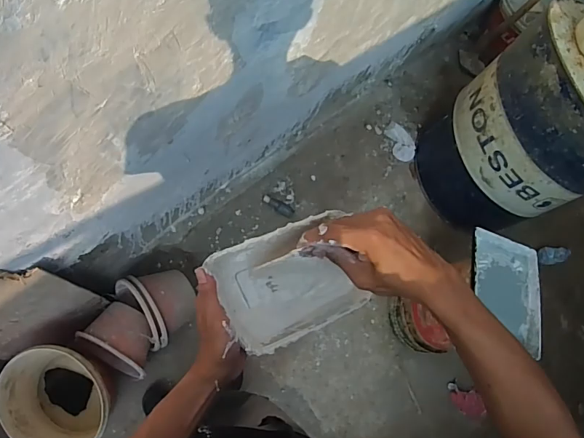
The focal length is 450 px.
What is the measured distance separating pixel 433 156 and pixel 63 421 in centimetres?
168.7

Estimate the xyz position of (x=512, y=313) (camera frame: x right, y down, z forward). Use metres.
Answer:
(0.703, 0.286, 1.263)

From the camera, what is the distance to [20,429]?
0.953 m

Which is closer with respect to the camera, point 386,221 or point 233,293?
point 386,221

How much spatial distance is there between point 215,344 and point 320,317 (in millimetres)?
126

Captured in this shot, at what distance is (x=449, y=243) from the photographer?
5.755 feet

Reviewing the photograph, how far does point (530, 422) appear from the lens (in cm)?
32.6

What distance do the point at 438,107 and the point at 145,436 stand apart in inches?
75.76

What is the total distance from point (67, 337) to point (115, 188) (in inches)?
24.95

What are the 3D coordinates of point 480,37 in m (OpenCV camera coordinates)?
(1.102, -1.022, 2.233)

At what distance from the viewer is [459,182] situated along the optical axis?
159.1 centimetres

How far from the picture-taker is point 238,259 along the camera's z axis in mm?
491

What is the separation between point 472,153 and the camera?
1484 millimetres

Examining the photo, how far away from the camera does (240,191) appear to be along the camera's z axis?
5.094ft

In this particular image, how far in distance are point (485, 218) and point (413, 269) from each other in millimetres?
1412

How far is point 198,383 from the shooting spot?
0.429 m

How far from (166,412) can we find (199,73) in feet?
1.775

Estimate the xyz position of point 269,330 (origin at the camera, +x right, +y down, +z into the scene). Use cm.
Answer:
(-2.4, 12.3, 48.6)

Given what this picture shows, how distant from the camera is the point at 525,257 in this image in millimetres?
1310
